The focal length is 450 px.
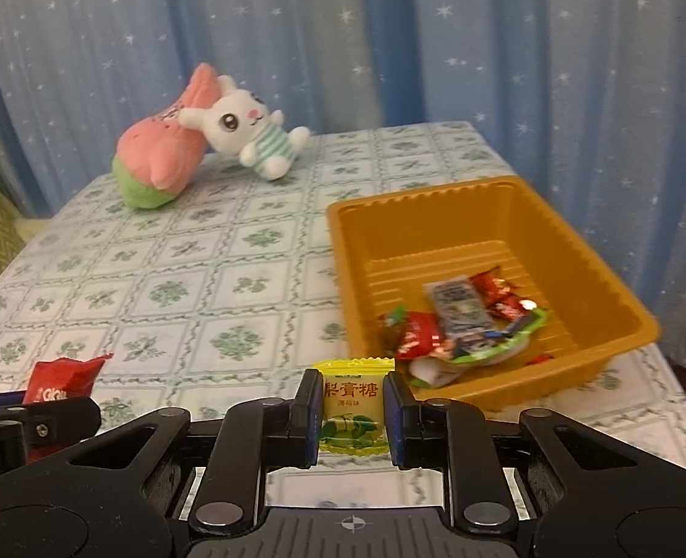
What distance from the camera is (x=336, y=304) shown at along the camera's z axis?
0.431m

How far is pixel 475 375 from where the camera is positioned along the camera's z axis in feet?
1.059

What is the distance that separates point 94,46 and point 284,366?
99.9cm

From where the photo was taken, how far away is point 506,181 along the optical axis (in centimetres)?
45.5

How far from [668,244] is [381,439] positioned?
1.081 m

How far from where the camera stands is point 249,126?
635mm

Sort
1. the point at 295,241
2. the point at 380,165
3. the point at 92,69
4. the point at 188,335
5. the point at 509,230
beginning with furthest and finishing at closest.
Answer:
the point at 92,69 → the point at 380,165 → the point at 295,241 → the point at 509,230 → the point at 188,335

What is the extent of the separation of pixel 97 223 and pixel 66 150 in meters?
0.717

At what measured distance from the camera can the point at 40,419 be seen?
5.00 inches

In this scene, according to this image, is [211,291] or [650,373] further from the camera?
[211,291]

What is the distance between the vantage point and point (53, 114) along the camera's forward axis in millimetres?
1083

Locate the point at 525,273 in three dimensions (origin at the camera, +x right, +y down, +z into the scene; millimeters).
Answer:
(178, -5, 423)

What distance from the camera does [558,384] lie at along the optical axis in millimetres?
292

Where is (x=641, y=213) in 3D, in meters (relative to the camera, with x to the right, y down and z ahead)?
(0.612, -0.133, 0.791)

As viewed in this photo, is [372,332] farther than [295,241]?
No

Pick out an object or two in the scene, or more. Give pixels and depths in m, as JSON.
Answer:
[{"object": "red packet", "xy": [63, 378], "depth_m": 0.168}, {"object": "orange tray", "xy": [452, 217], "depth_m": 0.464}, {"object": "yellow candy packet", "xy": [352, 409], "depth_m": 0.128}]

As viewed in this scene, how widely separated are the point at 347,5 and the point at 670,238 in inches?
34.29

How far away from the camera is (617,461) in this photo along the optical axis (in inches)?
2.63
